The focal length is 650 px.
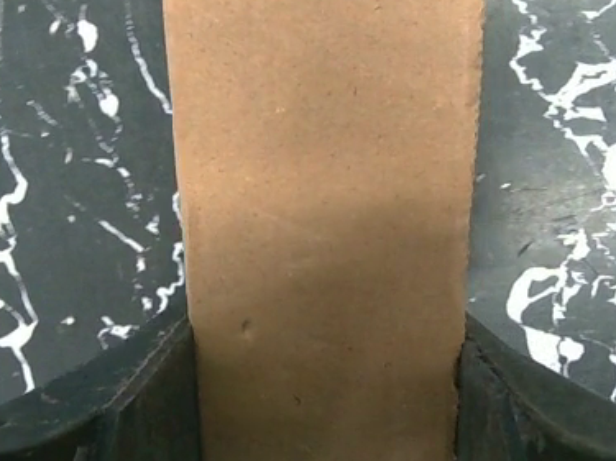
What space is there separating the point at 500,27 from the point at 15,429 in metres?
0.160

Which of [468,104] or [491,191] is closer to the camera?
[468,104]

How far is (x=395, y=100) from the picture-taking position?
0.098 m

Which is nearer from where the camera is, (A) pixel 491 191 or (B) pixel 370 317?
(B) pixel 370 317

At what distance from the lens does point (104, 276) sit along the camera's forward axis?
0.229m

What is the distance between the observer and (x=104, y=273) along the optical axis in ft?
0.748

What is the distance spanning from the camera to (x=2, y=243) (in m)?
0.232

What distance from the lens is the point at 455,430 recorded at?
118 millimetres

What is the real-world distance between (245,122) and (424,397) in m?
0.057

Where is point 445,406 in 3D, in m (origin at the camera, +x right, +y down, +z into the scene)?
(0.025, 0.031, 0.114)

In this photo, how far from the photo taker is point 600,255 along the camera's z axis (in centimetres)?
19.5

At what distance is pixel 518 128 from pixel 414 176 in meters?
0.100

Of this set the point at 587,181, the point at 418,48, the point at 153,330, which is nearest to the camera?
the point at 418,48

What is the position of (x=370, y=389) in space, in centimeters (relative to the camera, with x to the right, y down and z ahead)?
(1.1, 2.8, 11.5)

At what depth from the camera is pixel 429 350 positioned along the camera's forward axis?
11.1cm

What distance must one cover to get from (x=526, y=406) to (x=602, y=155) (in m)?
0.128

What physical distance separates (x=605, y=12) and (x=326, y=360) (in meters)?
0.130

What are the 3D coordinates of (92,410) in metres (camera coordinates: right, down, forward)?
(-0.027, 0.022, 0.080)

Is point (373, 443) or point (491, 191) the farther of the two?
point (491, 191)

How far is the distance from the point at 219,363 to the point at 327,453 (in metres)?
0.027

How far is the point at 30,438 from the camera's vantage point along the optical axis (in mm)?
68

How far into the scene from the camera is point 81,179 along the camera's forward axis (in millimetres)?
218

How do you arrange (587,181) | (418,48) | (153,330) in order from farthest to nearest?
1. (587,181)
2. (153,330)
3. (418,48)
